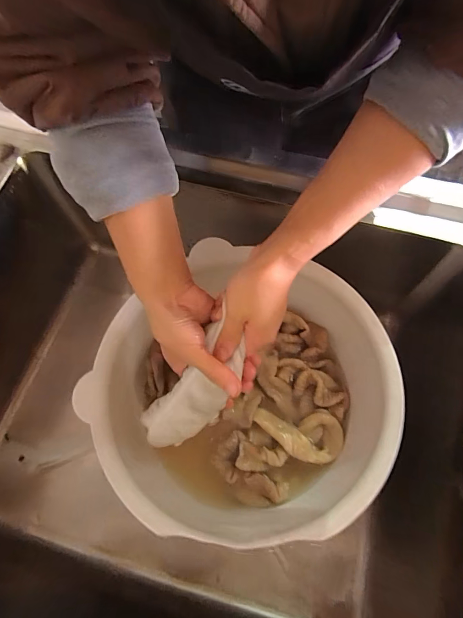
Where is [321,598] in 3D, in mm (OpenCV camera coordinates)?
(102, 327, 388)

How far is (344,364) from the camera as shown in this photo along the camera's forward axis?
0.44m

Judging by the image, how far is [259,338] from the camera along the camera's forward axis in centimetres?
31.5

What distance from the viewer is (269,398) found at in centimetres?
43.8

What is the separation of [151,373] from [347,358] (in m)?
0.24

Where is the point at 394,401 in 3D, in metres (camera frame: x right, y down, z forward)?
(0.168, 0.096, 0.353)

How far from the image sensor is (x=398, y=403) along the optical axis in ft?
1.15

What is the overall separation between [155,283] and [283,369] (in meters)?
0.22

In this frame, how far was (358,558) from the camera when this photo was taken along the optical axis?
1.305 ft

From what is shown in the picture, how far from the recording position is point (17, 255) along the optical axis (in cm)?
44.4

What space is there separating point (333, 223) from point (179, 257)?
14.1 cm

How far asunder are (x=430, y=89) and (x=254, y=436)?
1.222ft

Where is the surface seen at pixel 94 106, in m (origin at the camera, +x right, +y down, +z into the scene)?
(-0.098, -0.146, 0.259)

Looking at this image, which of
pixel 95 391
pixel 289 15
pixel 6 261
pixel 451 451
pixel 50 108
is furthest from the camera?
pixel 6 261

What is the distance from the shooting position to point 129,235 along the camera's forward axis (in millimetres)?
302

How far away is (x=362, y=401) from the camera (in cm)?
40.4

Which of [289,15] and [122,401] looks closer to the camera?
[289,15]

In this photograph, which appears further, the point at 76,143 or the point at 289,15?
the point at 76,143

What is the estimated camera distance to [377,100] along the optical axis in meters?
0.26

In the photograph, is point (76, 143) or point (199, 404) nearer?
point (76, 143)

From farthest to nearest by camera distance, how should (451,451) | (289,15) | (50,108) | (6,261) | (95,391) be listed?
(6,261) → (95,391) → (451,451) → (50,108) → (289,15)

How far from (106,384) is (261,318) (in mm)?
190

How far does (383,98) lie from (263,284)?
0.535 feet
